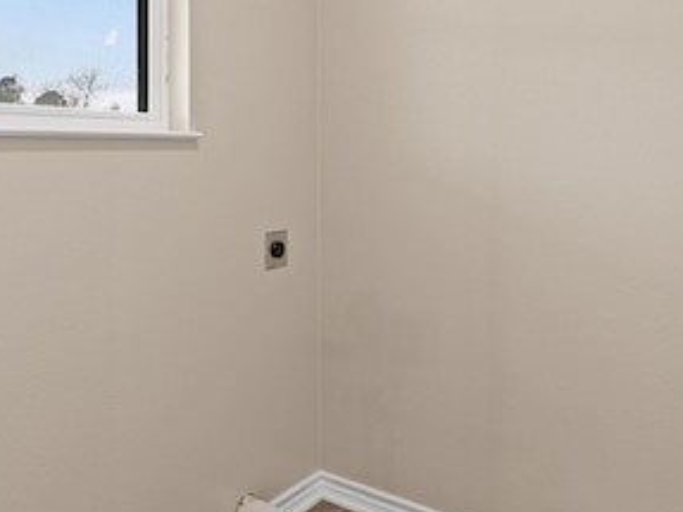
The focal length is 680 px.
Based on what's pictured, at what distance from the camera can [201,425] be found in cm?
194

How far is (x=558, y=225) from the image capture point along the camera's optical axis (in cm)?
199

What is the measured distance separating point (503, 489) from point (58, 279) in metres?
1.43

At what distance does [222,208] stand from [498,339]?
889mm

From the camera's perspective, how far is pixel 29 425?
1.47 m

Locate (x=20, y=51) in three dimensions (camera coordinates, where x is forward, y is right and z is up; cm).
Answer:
(144, -75, 47)

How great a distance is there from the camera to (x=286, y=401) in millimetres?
2306

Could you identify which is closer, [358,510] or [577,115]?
[577,115]

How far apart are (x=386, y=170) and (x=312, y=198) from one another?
0.93ft

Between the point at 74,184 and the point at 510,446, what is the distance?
1451 mm

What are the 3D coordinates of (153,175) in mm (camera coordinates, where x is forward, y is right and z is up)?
(1693, -491, 211)

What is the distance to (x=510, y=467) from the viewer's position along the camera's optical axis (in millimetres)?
2171

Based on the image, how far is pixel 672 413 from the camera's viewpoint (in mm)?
1929

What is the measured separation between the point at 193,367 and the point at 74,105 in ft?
2.57

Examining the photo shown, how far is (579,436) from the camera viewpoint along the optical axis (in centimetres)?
206

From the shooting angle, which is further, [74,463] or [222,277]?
[222,277]

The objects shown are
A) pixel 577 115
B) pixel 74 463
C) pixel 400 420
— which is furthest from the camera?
pixel 400 420

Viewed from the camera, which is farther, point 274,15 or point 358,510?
point 358,510

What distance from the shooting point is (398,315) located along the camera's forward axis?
2.27m

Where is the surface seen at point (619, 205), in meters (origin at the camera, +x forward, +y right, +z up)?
(1.91, 0.71, 0.15)

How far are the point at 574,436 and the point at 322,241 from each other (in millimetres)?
929

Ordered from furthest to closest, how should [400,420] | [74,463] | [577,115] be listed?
[400,420], [577,115], [74,463]

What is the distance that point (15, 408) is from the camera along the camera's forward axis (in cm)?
143
